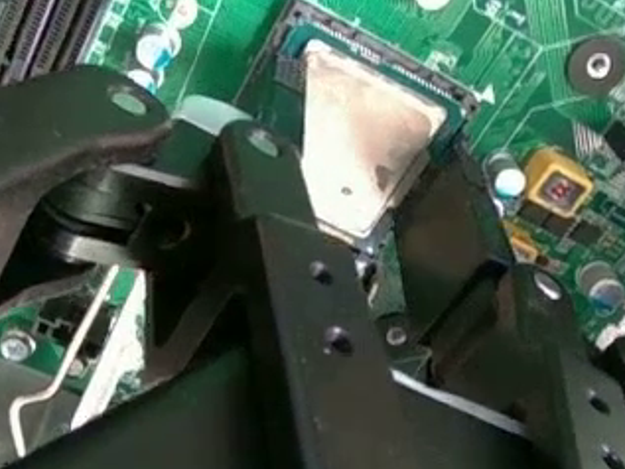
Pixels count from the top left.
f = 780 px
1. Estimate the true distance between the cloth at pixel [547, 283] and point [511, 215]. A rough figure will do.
I can't tell, because I don't see any cloth.
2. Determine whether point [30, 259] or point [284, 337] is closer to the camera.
point [284, 337]
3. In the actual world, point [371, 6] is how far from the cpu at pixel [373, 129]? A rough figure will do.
approximately 23 millimeters
